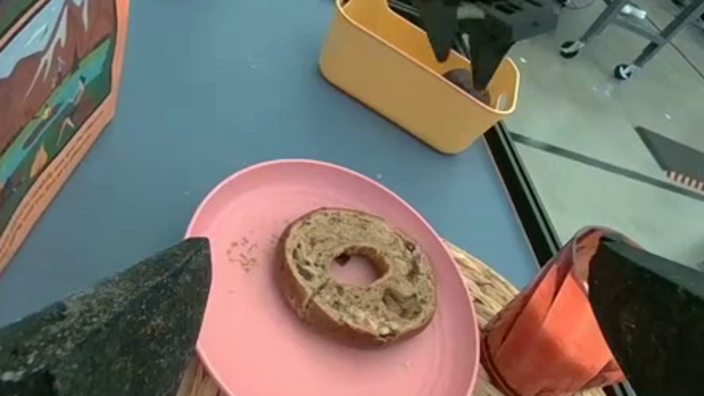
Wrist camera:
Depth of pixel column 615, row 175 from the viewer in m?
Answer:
2.66 m
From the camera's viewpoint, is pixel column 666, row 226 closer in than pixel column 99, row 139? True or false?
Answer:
false
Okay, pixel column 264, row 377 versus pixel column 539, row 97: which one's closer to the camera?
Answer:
pixel column 264, row 377
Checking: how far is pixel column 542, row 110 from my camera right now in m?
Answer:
2.78 m
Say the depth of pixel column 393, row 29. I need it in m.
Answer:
0.58 m
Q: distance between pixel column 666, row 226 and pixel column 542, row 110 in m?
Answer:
0.84 m
